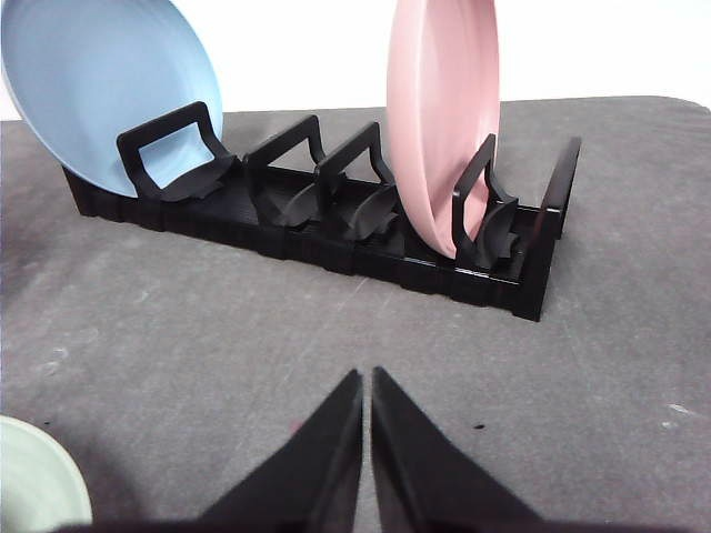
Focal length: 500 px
Prompt: How far is the blue plate at (94, 90) away from the pink dish at (443, 123)? Tell me briefly.
Response: roughly 293 mm

Prompt: How far is point (260, 61) away from point (132, 97)? Tell me briefly.
Response: roughly 254 mm

Prompt: How far is point (80, 18) away from point (298, 372)? Tell me briefly.
Response: roughly 353 mm

